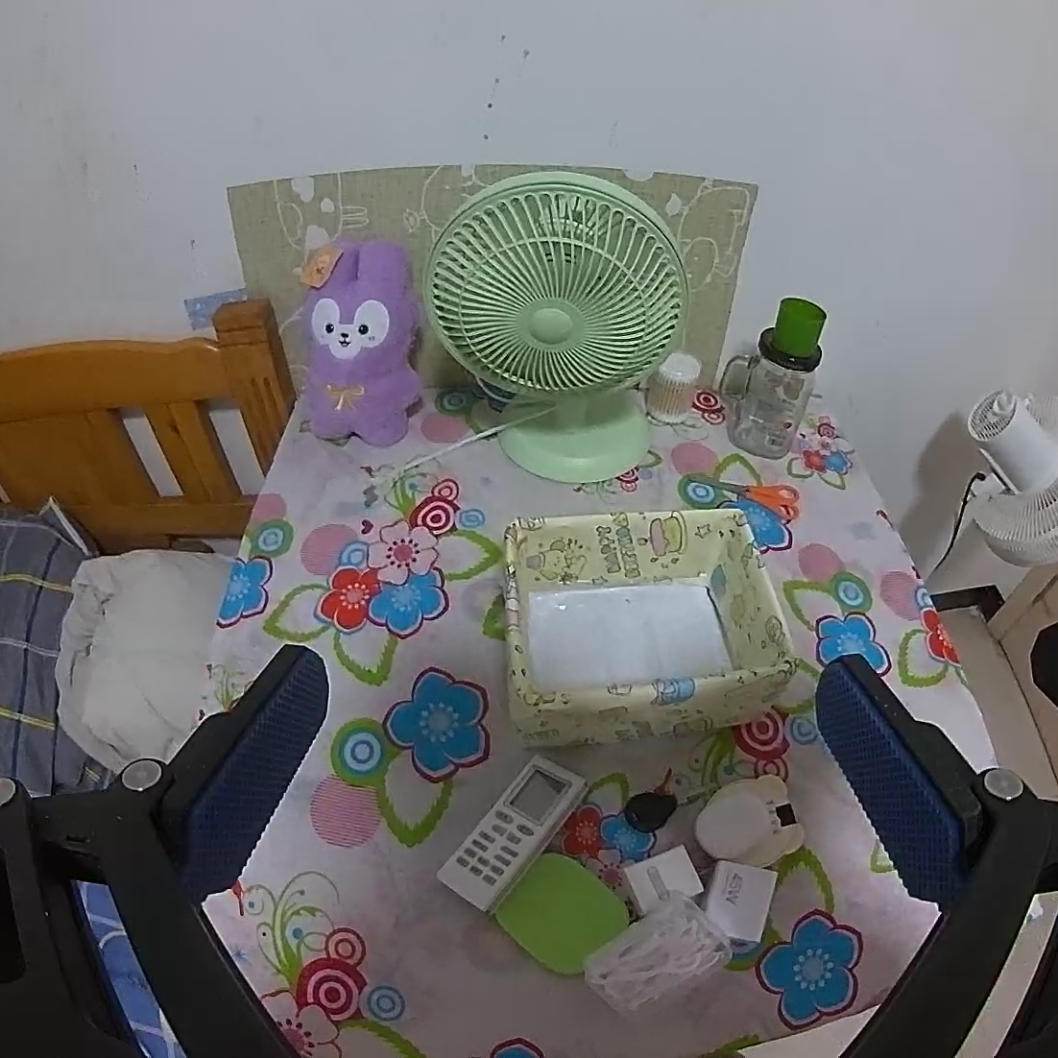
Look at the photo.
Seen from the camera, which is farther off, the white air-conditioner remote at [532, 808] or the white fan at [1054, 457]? The white fan is farther.
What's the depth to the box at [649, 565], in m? About 0.503 metres from the camera.
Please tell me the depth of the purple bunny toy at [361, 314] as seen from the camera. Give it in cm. It's about 58.2 centimetres away.
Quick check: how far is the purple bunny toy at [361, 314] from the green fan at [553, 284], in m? Somewhere around 0.262 metres.
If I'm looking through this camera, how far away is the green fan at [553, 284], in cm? 42.6 centimetres.
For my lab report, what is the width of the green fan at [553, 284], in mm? Just about 216 millimetres.
